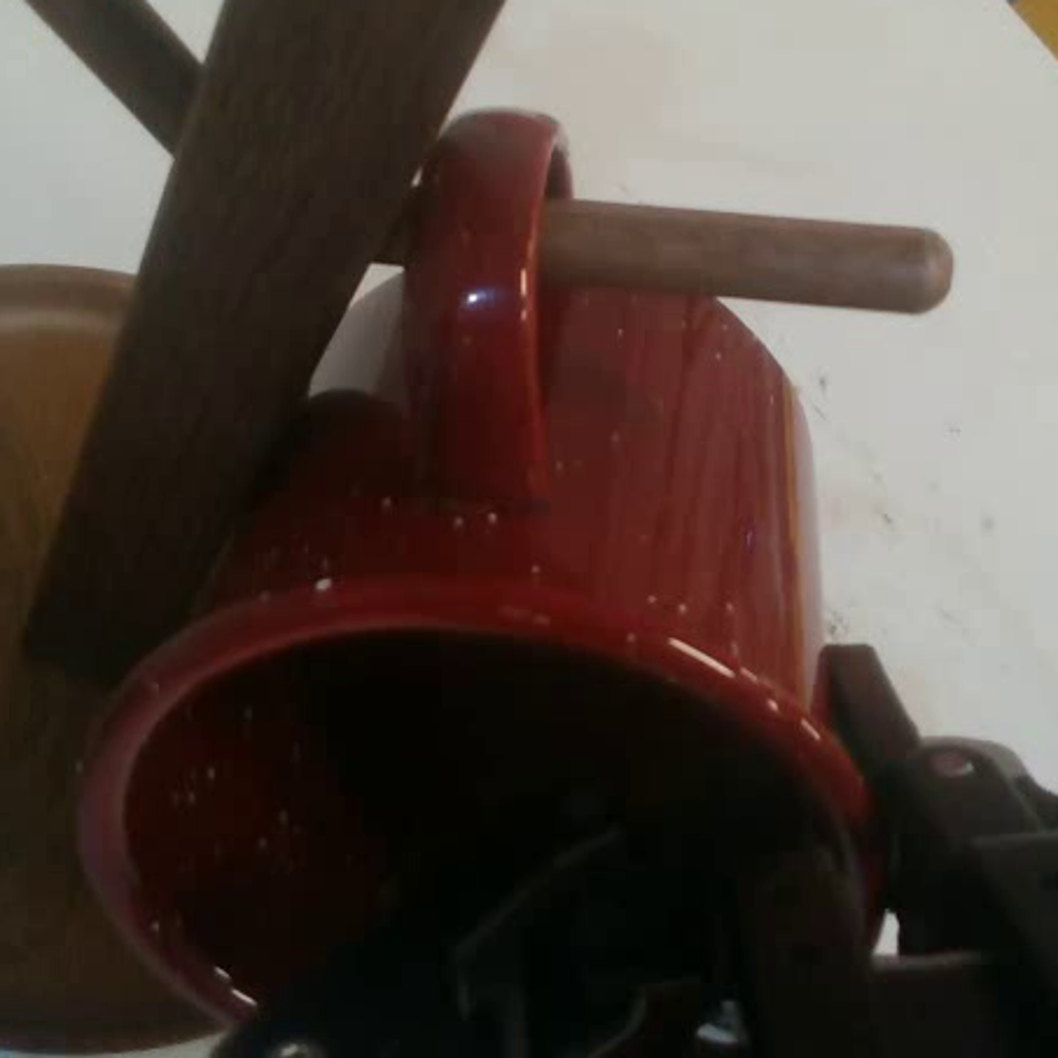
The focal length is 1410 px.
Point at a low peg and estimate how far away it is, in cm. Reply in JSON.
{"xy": [741, 255], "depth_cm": 16.1}
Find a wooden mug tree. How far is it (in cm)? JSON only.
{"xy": [272, 265], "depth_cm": 15.8}
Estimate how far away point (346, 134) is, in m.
0.141
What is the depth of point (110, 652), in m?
0.239
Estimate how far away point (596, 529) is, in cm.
14.8
